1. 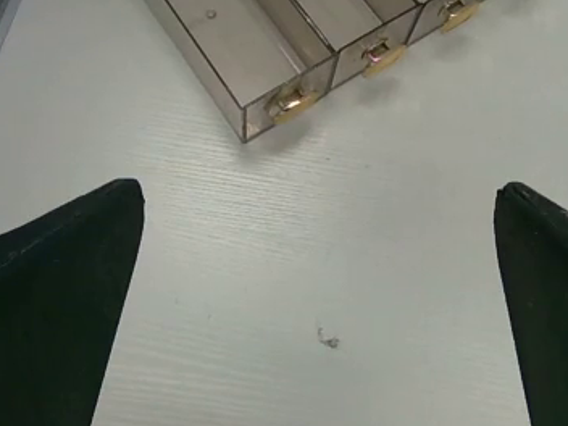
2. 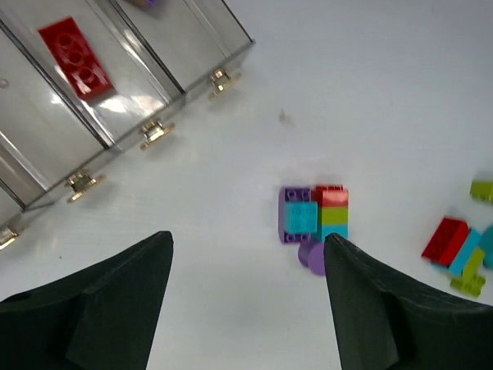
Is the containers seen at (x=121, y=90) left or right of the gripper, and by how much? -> Probably 12.9 centimeters left.
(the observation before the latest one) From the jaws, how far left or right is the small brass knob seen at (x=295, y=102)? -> Best guess: 2.5 centimeters left.
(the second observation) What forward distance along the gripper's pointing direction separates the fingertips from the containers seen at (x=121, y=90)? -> I'd say 20.2 centimeters.
